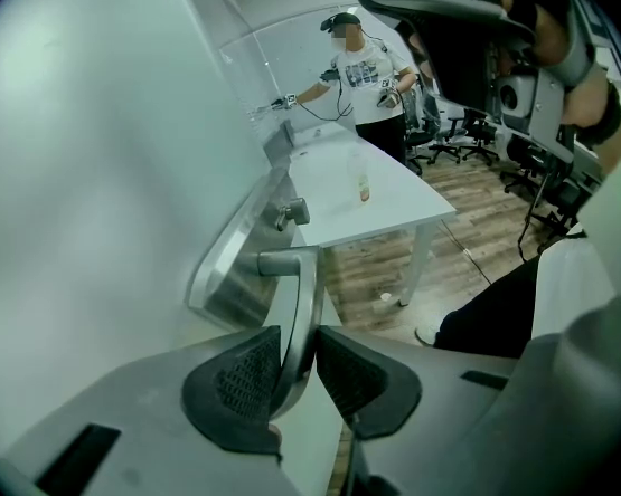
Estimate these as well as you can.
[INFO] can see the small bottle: true
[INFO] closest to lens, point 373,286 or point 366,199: point 366,199
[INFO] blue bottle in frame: false
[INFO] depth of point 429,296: 38.7 inches
